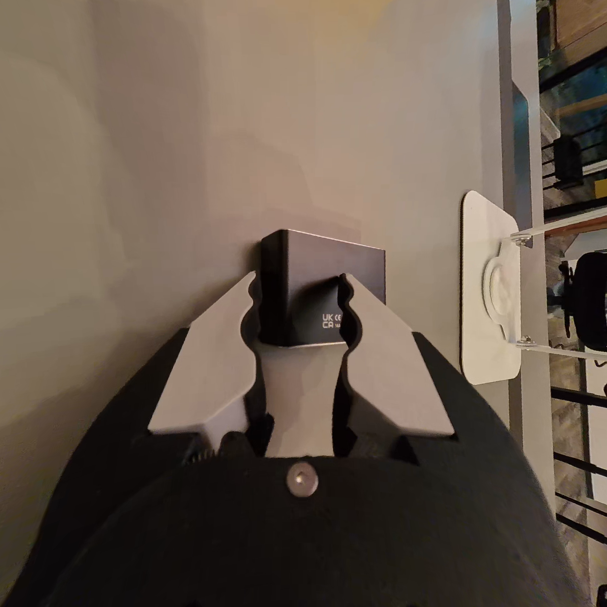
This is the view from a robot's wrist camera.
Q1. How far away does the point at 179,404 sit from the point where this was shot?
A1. Its depth is about 67 mm.

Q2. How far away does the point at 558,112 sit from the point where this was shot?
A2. Its depth is about 3024 mm.

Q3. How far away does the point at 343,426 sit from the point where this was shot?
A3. Its depth is about 183 mm.

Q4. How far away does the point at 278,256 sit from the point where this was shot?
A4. Its depth is about 133 mm.

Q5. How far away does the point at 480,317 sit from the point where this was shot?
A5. Its depth is about 311 mm.

